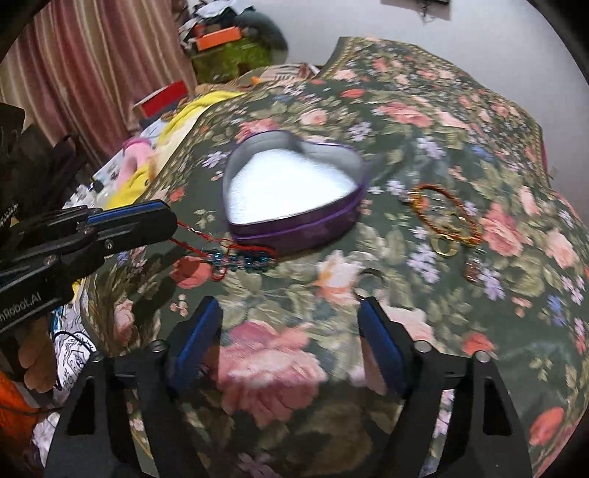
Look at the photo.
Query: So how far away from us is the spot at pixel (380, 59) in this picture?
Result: around 44.5 cm
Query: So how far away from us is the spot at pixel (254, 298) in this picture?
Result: around 13.0 cm
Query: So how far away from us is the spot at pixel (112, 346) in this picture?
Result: around 12.2 cm
